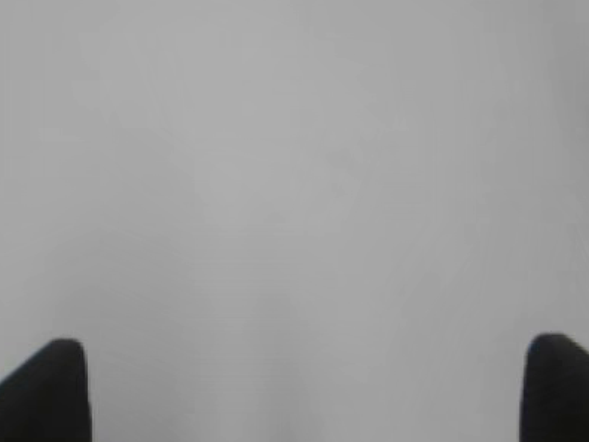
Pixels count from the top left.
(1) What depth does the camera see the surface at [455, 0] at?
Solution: 59.3 cm
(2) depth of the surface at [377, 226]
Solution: 44.9 cm
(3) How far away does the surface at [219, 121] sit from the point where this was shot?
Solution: 50.3 cm
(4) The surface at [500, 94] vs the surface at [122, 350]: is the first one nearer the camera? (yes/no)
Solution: no
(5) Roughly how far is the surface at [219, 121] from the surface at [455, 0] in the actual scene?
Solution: 23.4 cm
